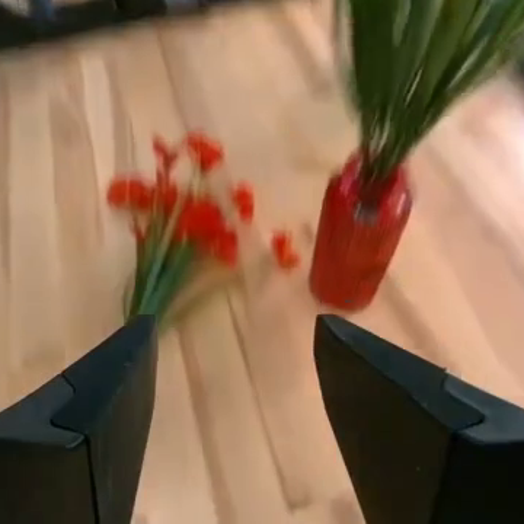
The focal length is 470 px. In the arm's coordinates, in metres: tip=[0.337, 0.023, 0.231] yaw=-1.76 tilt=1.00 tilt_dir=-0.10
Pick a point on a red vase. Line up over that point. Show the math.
Red vase: at (366, 211)
Where the gripper would land: (266, 504)
Error right in the image ≈ 0.069 m
Error up in the image ≈ 0.133 m
Image right, in the arm's axes = (cos(yaw), sin(yaw)) = (cos(-1.76), sin(-1.76)) = (-0.188, -0.982)
Image up, in the arm's axes = (-sin(yaw), cos(yaw)) = (0.982, -0.188)
Move = error right × image right + error up × image up = 0.069 × (-0.188, -0.982) + 0.133 × (0.982, -0.188) = (0.118, -0.093) m
Goal = tip + move = (0.337, 0.023) + (0.118, -0.093) = (0.455, -0.070) m
Length of the move = √(0.118² + (-0.093)²) = 0.150 m
Already lined up (within 0.02 m)? 0.150 ≥ 0.02, so no
